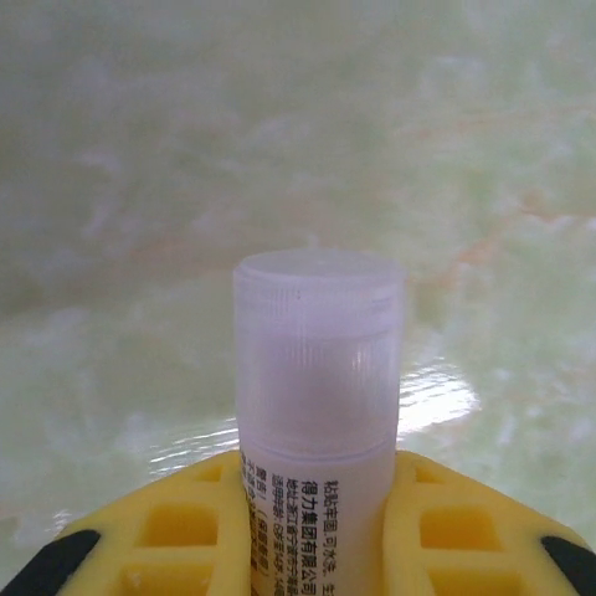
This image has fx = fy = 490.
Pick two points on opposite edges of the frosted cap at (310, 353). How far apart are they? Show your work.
Physical size ≈ 2.3 cm
Edge pixels: (237, 353), (399, 353)
Size in pixels = 399 - 237 = 162 px
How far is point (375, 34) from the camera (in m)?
0.158
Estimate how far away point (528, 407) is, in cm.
20.0
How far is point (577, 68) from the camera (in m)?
0.183
